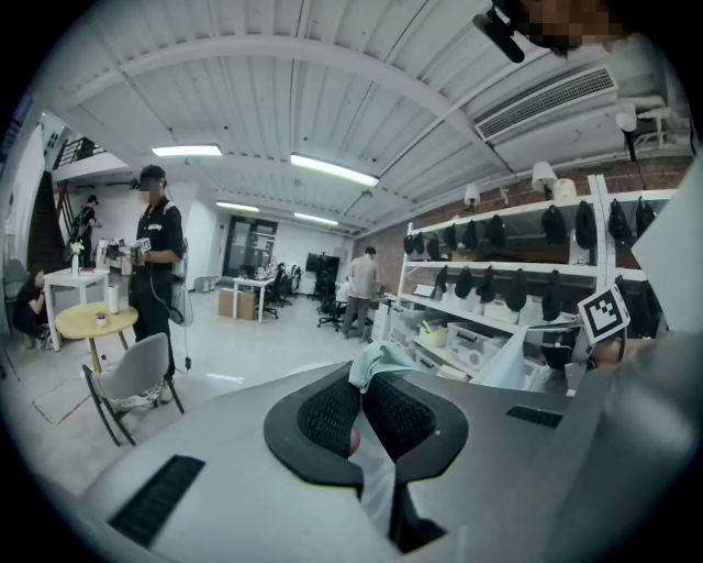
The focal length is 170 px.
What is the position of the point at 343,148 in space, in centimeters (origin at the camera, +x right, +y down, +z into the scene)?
(-17.9, -183.5, 194.4)

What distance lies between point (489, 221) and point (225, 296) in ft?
12.743

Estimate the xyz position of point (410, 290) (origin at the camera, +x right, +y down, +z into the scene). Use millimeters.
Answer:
(988, 169, 2961)

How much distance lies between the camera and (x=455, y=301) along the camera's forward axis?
4.446 ft

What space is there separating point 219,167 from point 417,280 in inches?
175.12

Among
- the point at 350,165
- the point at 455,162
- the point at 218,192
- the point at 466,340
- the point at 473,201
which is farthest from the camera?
the point at 218,192

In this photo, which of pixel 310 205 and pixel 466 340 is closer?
pixel 466 340

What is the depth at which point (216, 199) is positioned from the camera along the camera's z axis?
348.1 cm

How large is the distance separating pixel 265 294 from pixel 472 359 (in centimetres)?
342.6

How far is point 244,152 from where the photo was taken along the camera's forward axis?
1.991 m

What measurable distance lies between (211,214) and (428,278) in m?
5.784

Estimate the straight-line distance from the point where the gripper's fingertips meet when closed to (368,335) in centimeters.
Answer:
323.4

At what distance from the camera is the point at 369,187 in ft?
9.505

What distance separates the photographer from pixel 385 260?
395.6cm

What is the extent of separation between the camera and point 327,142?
1.827 m

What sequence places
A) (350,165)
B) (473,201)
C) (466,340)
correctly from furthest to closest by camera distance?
(350,165) > (473,201) > (466,340)

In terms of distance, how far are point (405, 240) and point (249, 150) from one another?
9.146 ft

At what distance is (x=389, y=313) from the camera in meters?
2.670

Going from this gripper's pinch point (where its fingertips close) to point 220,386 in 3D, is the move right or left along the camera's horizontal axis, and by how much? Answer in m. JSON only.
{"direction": "left", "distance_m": 1.247}

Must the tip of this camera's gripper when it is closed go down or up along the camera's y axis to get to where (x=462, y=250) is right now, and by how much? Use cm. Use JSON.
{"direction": "up", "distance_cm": 34.8}

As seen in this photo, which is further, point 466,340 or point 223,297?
point 223,297

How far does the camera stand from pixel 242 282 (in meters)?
2.579

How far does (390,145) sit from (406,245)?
1.325 metres

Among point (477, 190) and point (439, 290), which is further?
point (439, 290)

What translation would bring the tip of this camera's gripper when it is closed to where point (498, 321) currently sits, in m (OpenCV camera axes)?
(0.992, 0.229, 0.840)

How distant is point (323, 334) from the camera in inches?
113.26

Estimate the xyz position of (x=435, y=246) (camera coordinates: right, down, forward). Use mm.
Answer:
(832, -365, 1634)
